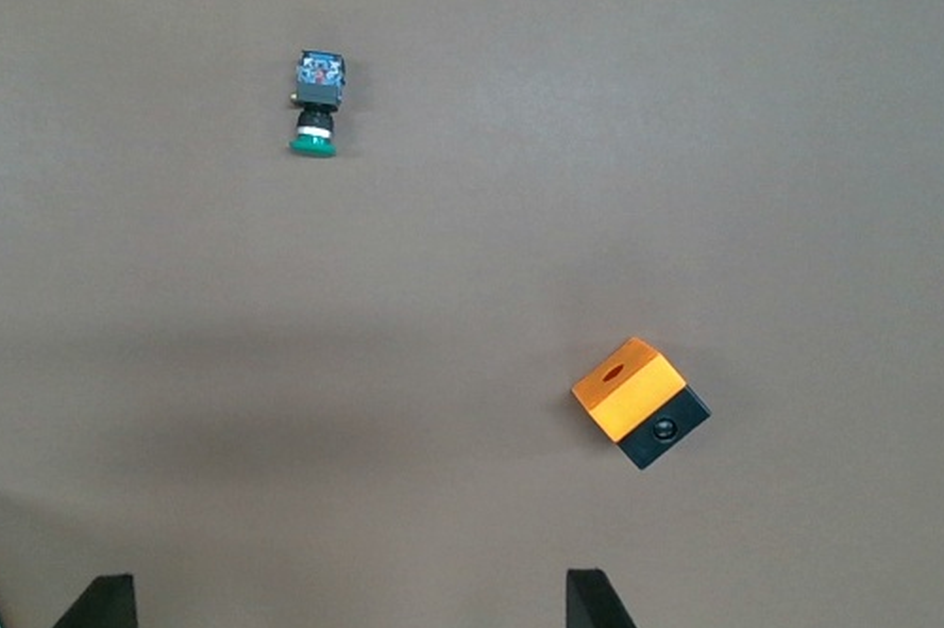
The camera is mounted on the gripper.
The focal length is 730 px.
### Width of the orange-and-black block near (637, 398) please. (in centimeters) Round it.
7

